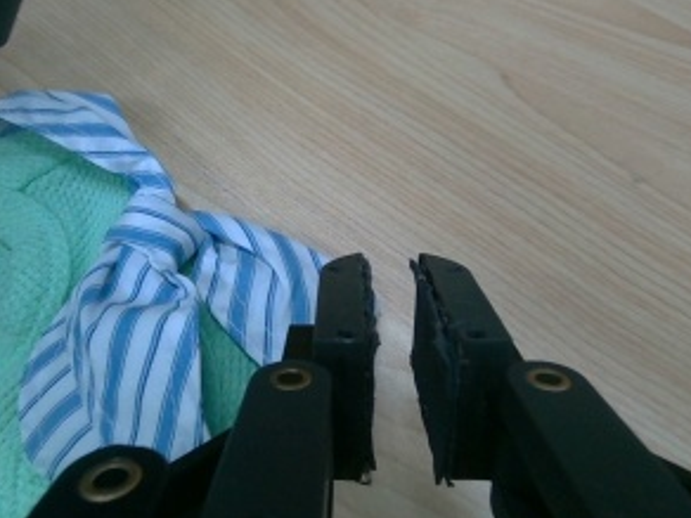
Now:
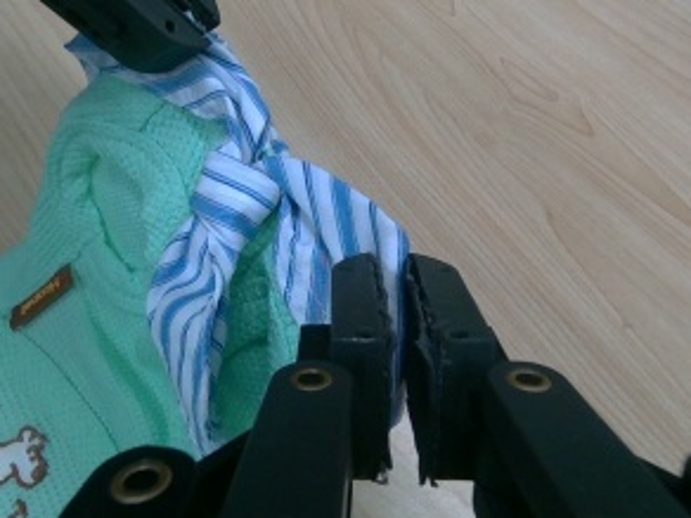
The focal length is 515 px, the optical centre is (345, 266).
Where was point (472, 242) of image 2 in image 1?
[415, 131]
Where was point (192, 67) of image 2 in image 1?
moved
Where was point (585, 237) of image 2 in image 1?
[556, 90]
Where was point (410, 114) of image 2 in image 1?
[310, 11]
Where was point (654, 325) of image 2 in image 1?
[671, 169]
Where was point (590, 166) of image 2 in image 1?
[540, 11]
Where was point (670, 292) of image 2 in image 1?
[680, 125]
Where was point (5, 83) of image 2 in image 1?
out of view
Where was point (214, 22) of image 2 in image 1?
moved
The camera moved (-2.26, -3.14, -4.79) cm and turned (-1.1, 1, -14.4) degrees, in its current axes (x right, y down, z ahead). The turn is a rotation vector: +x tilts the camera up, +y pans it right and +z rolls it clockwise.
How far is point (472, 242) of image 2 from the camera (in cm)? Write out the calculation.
In image 1: (415, 131)
Lens distortion: small
Without the rotation = (415, 131) rotated by (1.1, -1, 14.4) degrees = (439, 141)
Parallax in y = 141 - 242 = -101 px
Pixels from centre = 141 - 266 = -125 px
Depth = (focal length × move down - pixels from centre × move ahead) / parallax = (515 × (-3.14) - (-125) × (-4.79)) / (-101) = (-1617.1 - 598.75) / (-101) = -2215.85 / (-101) = 21.9 cm
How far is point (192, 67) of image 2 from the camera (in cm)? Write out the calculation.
In image 1: it moved, so can't triangulate
Estimated depth ≈ 12.5 cm
